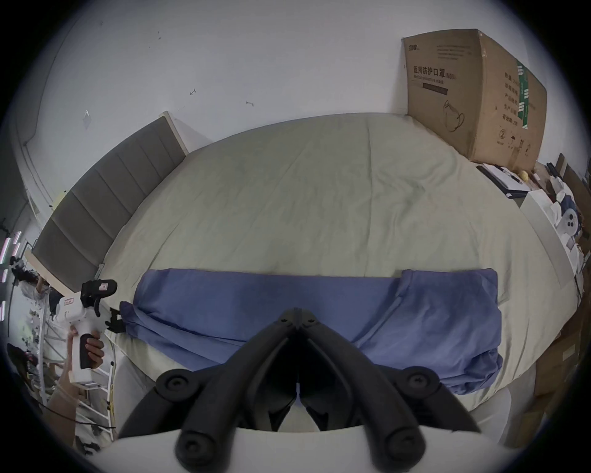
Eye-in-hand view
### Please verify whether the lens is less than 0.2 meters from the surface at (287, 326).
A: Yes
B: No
A: Yes

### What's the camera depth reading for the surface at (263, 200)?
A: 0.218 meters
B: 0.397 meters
B: 0.397 meters

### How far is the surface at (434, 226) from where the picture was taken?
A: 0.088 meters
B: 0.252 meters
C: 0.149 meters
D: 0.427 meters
B: 0.252 meters

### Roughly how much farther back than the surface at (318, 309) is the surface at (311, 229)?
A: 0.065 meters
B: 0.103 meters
B: 0.103 meters

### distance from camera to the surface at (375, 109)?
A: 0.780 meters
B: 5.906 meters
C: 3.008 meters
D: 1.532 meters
A: 0.780 meters

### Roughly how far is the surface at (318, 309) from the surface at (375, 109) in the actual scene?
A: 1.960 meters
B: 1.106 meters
B: 1.106 meters

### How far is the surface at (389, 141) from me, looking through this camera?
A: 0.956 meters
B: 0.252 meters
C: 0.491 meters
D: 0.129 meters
C: 0.491 meters

